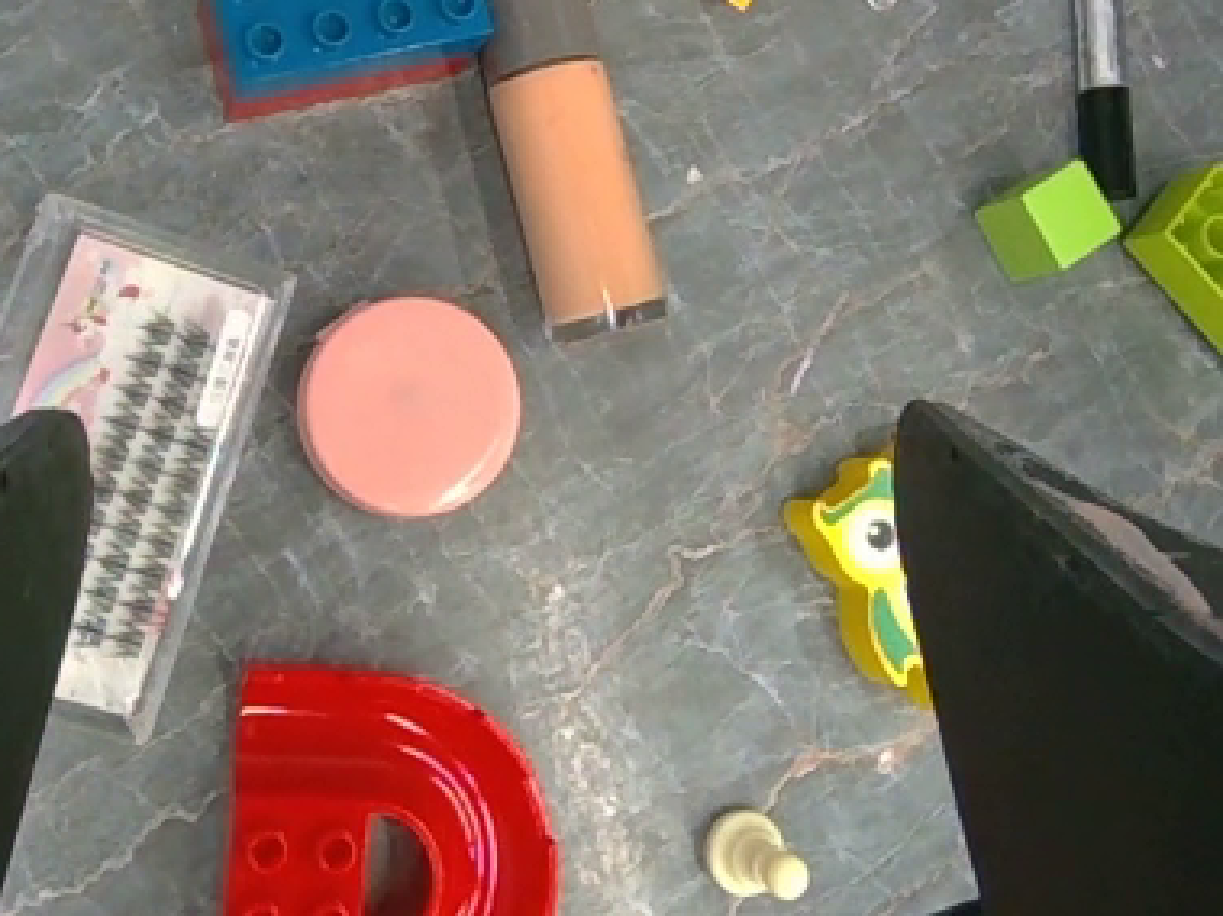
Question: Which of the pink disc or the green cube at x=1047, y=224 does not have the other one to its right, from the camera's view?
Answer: the green cube

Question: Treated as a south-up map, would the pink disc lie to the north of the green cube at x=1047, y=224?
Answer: yes

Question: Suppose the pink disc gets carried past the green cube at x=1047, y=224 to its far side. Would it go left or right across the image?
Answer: right

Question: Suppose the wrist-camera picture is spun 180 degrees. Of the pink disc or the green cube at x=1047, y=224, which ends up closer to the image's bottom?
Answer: the green cube

